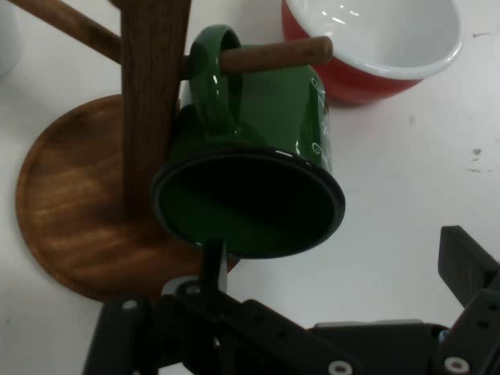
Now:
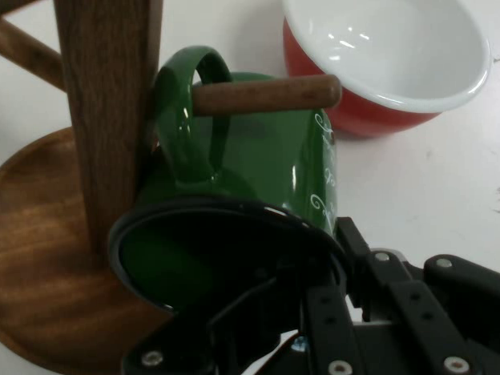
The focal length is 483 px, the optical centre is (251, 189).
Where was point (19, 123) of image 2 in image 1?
[52, 98]
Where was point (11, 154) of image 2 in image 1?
[47, 125]
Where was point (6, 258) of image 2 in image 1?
[52, 212]
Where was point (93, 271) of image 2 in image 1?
[126, 222]
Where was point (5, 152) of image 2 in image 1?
[42, 124]
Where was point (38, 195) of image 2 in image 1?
[74, 159]
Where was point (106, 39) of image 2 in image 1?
[158, 17]
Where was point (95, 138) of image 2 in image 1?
[140, 99]
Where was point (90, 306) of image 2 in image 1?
[127, 250]
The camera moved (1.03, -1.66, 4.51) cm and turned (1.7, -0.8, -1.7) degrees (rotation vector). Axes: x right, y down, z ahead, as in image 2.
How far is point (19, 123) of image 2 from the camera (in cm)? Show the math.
Same point in image 1: (52, 98)
Lens distortion: small
Without the rotation = (52, 98) rotated by (-1.7, 0.8, 1.7) degrees = (63, 108)
Shift in x = 63 - 19 = 44 px
Pixels from centre = 63 - 251 = -188 px
Depth = (focal length * move right - pixels from centre * move ahead) / shift = (483 * 1.03 - (-188) * 4.51) / 44 = (497.49 - (-847.88)) / 44 = 1345.37 / 44 = 30.6 cm
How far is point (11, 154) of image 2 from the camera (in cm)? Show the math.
Same point in image 1: (47, 125)
Lens distortion: small
Without the rotation = (47, 125) rotated by (-1.7, 0.8, 1.7) degrees = (57, 134)
Shift in x = 57 - 11 = 46 px
Pixels from centre = 57 - 251 = -194 px
Depth = (focal length * move right - pixels from centre * move ahead) / shift = (483 * 1.03 - (-194) * 4.51) / 46 = (497.49 - (-874.94)) / 46 = 1372.43 / 46 = 29.8 cm
